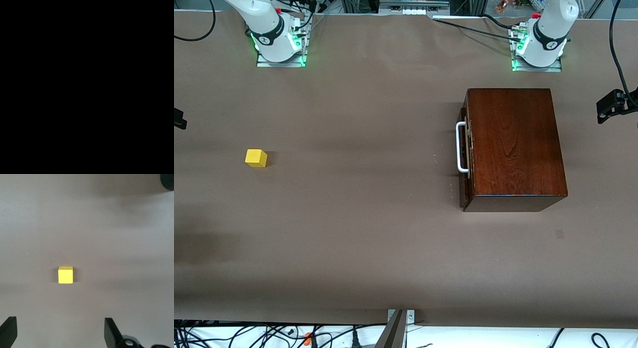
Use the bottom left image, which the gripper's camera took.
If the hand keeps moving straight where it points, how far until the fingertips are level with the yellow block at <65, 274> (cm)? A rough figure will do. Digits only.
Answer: 34
